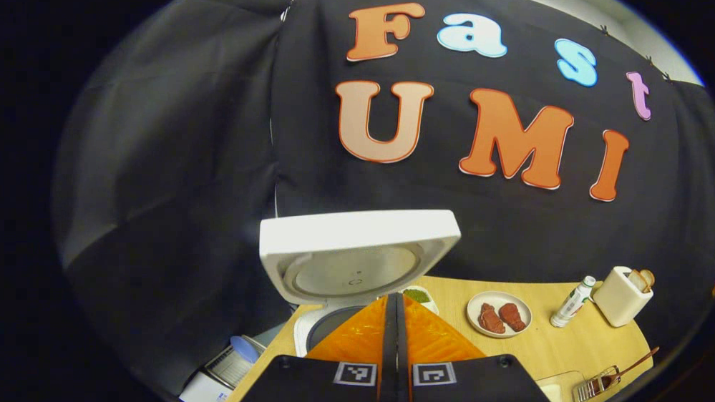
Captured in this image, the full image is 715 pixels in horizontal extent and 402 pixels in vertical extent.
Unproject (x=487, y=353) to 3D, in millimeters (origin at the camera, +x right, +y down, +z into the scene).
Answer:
(269, 391, 336)

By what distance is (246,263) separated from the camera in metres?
0.76

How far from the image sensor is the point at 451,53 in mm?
503

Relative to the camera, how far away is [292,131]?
0.76m

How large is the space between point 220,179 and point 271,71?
0.48m

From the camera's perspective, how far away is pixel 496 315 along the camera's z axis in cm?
44.5

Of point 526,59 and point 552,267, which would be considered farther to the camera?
point 552,267

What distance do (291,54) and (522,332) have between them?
1224 mm

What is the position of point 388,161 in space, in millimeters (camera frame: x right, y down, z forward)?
(93, -139, 691)

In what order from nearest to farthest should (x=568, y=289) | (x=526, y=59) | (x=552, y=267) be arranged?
(x=526, y=59) < (x=568, y=289) < (x=552, y=267)

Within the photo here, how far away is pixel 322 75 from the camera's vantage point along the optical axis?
0.67 meters

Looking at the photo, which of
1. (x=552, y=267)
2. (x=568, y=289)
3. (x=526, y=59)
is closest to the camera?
(x=526, y=59)

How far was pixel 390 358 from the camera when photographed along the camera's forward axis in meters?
0.07

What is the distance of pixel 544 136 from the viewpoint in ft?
1.57

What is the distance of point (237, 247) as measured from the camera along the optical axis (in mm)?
720

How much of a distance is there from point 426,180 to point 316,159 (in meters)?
0.38

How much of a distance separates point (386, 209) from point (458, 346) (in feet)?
2.22

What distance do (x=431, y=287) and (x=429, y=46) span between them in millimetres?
839

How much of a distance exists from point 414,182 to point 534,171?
38.4cm

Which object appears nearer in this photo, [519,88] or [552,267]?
[519,88]

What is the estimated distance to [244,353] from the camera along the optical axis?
69.4 cm

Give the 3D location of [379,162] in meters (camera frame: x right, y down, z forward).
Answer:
(0.067, -0.136, 0.702)

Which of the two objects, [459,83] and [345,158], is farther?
[345,158]
